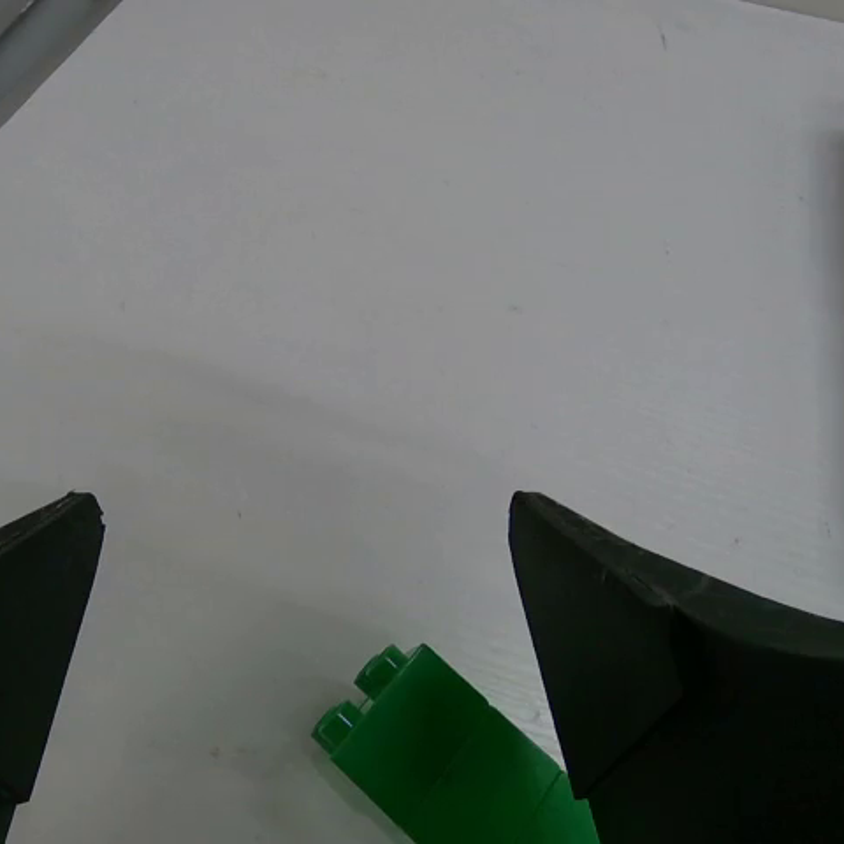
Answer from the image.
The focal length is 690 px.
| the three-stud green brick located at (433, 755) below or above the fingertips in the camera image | below |
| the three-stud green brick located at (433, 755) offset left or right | 1.1 in to the right |
